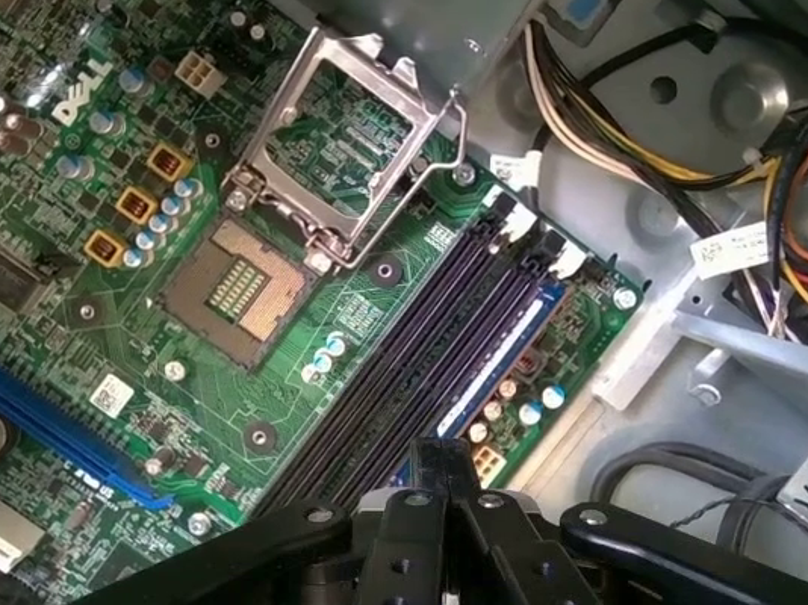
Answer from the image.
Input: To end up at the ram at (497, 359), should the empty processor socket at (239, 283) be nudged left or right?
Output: Right
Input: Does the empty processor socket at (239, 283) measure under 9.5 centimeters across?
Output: Yes
